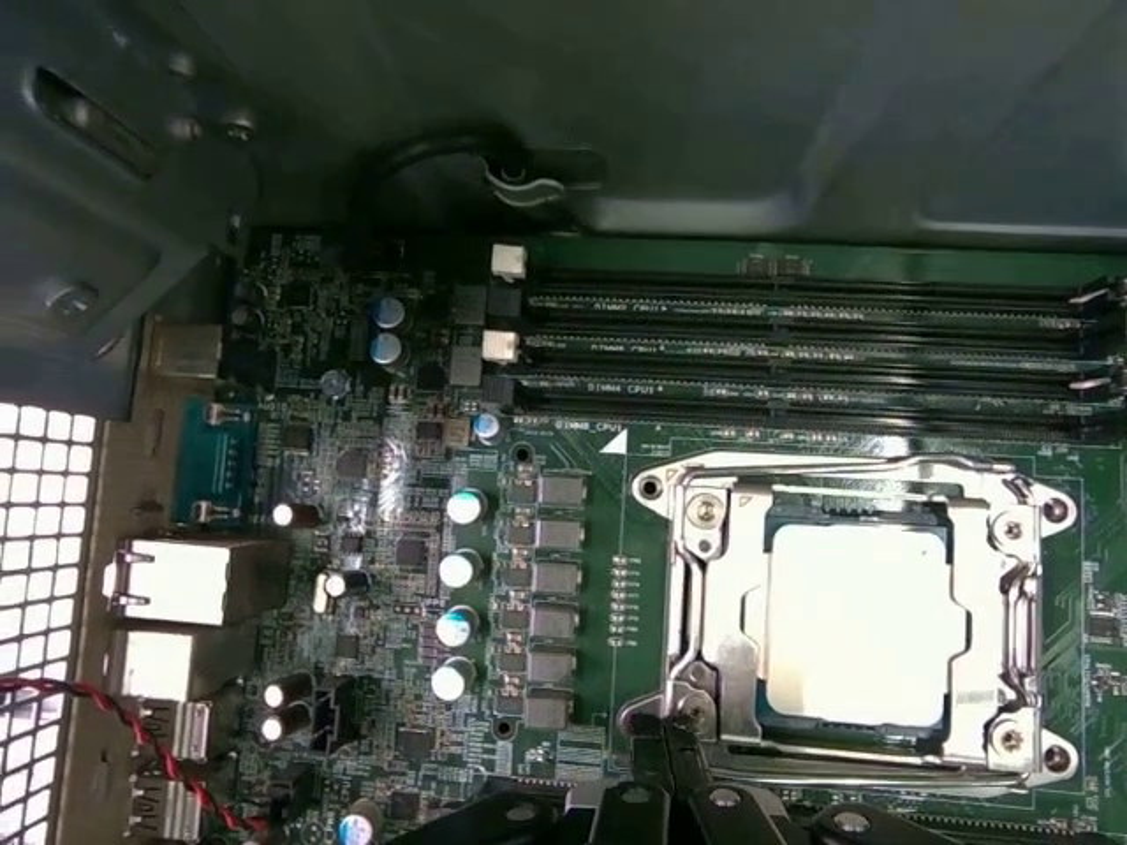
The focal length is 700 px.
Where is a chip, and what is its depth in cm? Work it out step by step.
Pixel: (858, 618)
Opposite edges: (767, 622), (966, 628)
Apparent size = √((966 − 767)² + (628 − 622)²) = 199 px
Physical size ≈ 4.4 cm
Distance = focal length × physical size ÷ apparent size = 700 × 4.4 ÷ 199 = 15.5 cm
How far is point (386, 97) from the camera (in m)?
0.127
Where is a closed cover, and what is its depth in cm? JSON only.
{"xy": [705, 599], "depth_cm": 16.2}
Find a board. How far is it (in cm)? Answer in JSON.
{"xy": [425, 581], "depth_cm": 17.3}
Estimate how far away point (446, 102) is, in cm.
12.9
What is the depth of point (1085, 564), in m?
0.160
